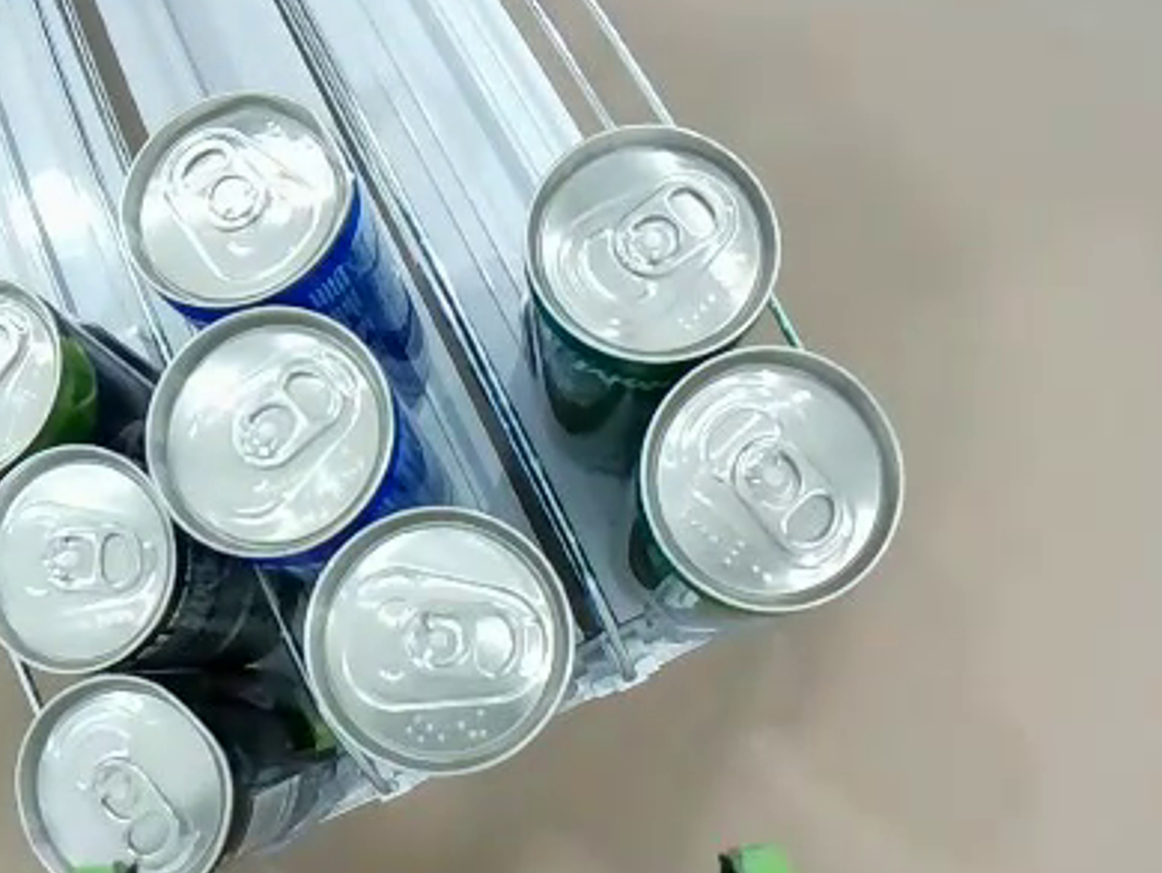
Which side edge, left or right, would the blue-and-white can at (281, 436) leave the frame through if it took the shortest horizontal path out?
Answer: left
If the photo were rotated 90 degrees counterclockwise, would the green can at (651, 221) appear below or above the blue-and-white can at (281, 436)?
Answer: above
